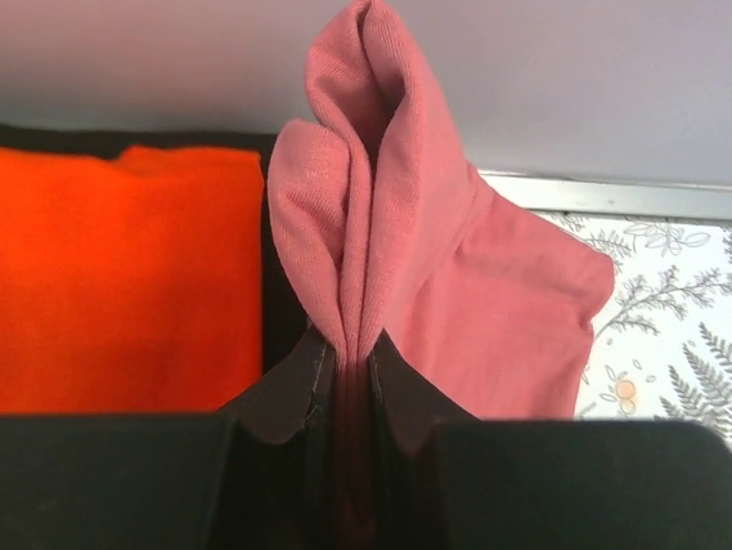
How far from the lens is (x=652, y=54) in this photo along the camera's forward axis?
0.211 m

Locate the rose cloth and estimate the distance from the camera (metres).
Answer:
(390, 250), 0.118 metres

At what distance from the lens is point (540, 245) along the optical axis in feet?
0.939

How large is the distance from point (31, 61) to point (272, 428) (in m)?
0.215

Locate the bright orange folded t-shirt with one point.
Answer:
[94,276]

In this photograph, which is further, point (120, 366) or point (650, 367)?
point (650, 367)

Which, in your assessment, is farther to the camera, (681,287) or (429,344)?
(681,287)

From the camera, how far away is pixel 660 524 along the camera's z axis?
0.030 metres

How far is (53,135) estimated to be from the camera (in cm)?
25.3

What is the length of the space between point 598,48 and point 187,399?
0.228m

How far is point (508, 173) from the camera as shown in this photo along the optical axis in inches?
13.00

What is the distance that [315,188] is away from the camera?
0.118 meters

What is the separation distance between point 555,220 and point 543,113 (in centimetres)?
8.4

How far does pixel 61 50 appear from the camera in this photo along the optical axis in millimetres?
199

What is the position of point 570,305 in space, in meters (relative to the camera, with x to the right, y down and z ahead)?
(0.120, 0.018, 0.299)

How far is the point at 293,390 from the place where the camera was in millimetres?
89

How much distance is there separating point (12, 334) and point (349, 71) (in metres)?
0.185

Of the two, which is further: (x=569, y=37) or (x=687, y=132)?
(x=687, y=132)

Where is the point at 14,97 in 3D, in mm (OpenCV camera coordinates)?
(-164, -83, 228)

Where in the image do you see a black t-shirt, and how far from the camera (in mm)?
(281, 327), 245 mm
